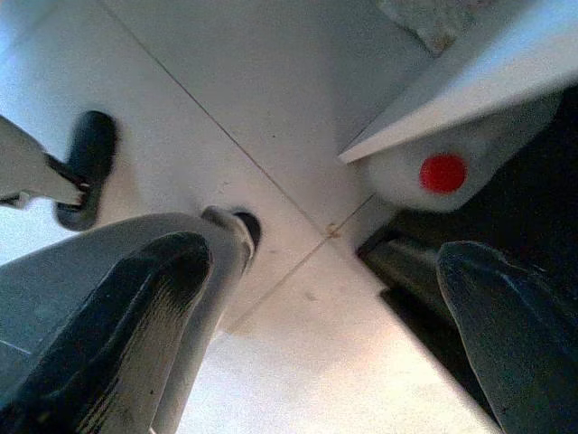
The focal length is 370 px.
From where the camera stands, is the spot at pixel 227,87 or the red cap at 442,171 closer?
red cap at 442,171
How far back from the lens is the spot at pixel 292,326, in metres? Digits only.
0.638
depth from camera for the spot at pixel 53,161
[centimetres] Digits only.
47.0
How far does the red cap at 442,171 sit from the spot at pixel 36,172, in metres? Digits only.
0.459
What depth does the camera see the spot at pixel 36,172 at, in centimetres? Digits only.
42.5
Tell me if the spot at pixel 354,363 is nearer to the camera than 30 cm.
no
